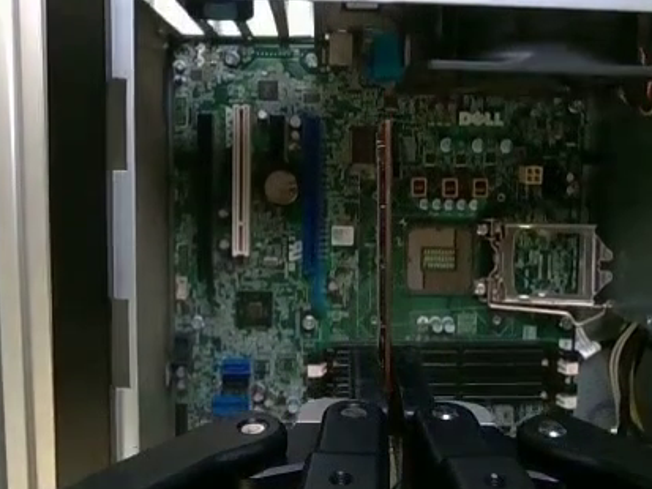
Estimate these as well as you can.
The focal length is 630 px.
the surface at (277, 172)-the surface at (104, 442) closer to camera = surface at (104, 442)
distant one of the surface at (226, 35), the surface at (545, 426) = surface at (226, 35)
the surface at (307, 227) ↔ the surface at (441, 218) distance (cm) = 8.1
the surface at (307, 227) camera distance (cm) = 36.6
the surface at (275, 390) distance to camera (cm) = 38.6
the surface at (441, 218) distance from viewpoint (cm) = 37.3
